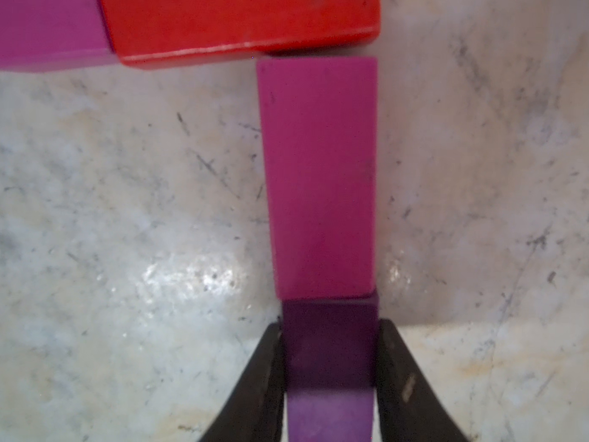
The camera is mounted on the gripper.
I'd like to know the vertical offset, gripper frame, from my fingers' line to the long magenta stem block at (318,178). Approximately 0.055 metres up.
If I'm looking through this camera, how far away is the long magenta stem block at (318,178)? That's 0.076 metres.
I want to know the distance between the gripper fingertips and the purple rectangular block at (329,356). 0.007 metres from the fingertips.
